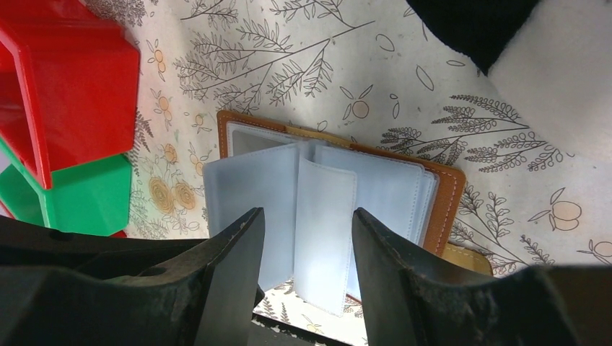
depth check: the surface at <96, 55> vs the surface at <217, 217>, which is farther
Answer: The surface at <96, 55>, by depth.
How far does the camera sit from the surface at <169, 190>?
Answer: Somewhere near 29.4 cm.
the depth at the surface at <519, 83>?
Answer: 9.6 cm from the camera.
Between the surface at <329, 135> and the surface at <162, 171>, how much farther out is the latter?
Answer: Around 11.3 cm deeper.
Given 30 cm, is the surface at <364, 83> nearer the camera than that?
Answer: yes
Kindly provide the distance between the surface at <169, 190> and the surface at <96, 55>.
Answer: That's roughly 12.6 cm.
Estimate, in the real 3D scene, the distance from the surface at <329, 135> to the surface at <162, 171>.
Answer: Approximately 18.8 cm.
